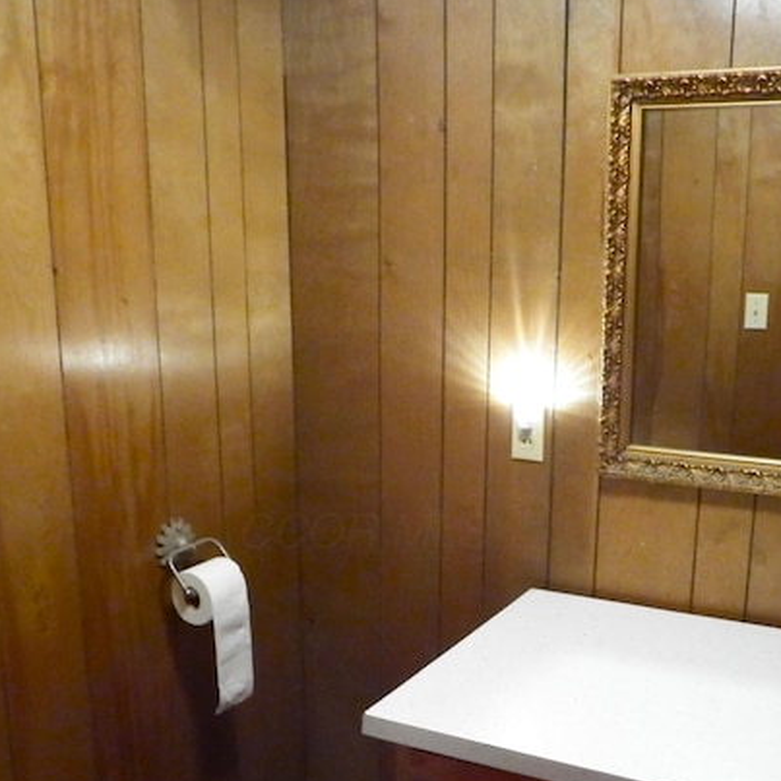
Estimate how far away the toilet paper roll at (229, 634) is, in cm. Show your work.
Edges: (193, 564), (247, 700)
Real size ~ 26.8 cm
Size in pixels = sqrt((247 - 193)**2 + (700 - 564)**2) = 146 px
Focal length ~ 1110 px
Distance = focal length * real size / size in pixels = 1110 * 26.8 / 146 = 203.8 cm
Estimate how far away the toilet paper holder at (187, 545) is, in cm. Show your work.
Edges: (176, 517), (224, 556)
Real size ~ 11.2 cm
Size in pixels = sqrt((224 - 176)**2 + (556 - 517)**2) = 62 px
Distance = focal length * real size / size in pixels = 1110 * 11.2 / 62 = 200.5 cm
